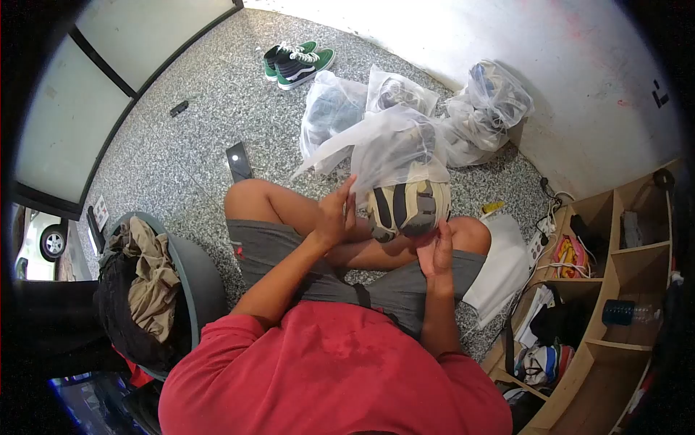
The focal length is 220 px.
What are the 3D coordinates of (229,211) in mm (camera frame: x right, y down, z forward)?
(-300, -20, 485)

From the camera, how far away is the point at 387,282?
56.5 cm

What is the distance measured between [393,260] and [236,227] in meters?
0.413

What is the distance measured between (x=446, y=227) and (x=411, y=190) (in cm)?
9.1

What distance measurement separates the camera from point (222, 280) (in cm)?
65.7

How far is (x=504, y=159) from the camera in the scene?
0.782 meters

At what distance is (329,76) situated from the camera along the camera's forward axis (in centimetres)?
70.7

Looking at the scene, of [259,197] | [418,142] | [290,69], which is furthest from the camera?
[290,69]

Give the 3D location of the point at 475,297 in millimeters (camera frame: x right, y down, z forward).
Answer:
(415, 261, 630)

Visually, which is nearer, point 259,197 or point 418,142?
point 418,142

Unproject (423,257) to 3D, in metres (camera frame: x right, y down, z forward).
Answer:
(0.148, 0.078, 0.435)

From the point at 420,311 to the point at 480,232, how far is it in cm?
24.5

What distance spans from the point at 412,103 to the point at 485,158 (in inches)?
14.80

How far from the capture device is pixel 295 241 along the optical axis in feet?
1.686

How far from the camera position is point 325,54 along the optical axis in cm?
74.3

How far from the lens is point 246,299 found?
1.277 feet

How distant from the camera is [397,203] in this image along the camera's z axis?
0.392 m

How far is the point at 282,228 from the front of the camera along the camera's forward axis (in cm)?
50.5

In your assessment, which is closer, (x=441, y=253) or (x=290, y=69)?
(x=441, y=253)

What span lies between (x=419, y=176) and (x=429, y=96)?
55.0 centimetres

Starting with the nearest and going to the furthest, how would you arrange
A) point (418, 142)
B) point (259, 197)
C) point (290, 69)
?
point (418, 142)
point (259, 197)
point (290, 69)

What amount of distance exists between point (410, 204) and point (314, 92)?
0.579 metres
